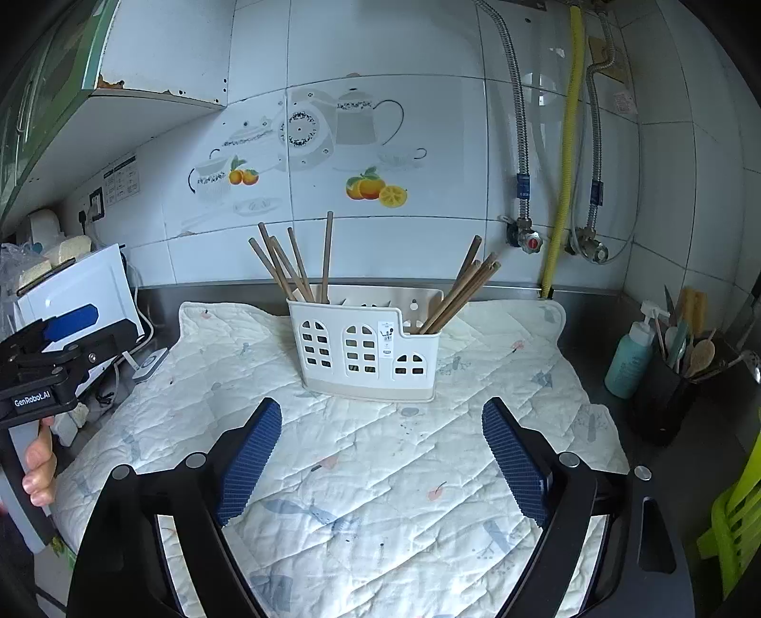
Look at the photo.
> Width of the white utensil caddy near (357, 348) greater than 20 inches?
Nope.
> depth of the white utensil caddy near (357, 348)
Approx. 14.4 inches.
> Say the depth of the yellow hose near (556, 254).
Approx. 17.0 inches.
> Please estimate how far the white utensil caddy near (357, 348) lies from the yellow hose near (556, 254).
Approx. 14.6 inches.
